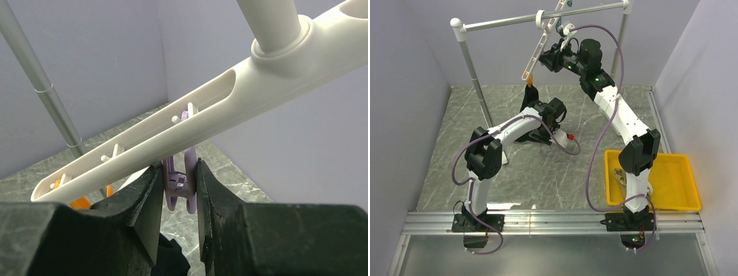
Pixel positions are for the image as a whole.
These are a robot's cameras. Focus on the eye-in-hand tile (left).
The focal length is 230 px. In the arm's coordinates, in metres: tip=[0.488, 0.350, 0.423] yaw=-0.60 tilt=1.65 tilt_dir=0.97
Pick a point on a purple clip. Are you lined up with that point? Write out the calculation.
Purple clip: at (184, 187)
Where the gripper would land if lowered straight down: (180, 164)
Error right in the image ≈ 0.004 m
Error up in the image ≈ -0.016 m
Image right, in the arm's axes = (cos(yaw), sin(yaw)) = (cos(-0.60), sin(-0.60)) = (0.825, -0.565)
Image up, in the arm's axes = (-sin(yaw), cos(yaw)) = (0.565, 0.825)
Move = error right · image right + error up · image up = 0.004 · (0.825, -0.565) + (-0.016) · (0.565, 0.825) = (-0.006, -0.015) m
Goal = tip + move = (0.488, 0.350) + (-0.006, -0.015) = (0.482, 0.335) m
Length of the move = √((-0.006)² + (-0.015)²) = 0.016 m
Lined up (within 0.02 m)? 0.016 < 0.02, so yes
